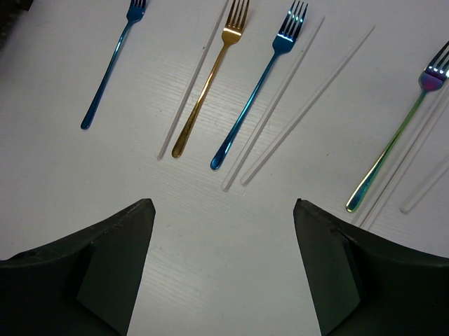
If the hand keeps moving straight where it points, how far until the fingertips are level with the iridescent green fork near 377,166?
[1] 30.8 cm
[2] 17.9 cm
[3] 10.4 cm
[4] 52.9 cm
3

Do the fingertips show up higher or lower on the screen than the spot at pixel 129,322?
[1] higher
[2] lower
1

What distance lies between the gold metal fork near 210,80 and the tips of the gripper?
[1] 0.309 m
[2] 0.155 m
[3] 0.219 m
3

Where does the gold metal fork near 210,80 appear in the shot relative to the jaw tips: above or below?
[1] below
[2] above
2

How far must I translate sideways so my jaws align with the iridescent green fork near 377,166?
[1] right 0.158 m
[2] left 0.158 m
1

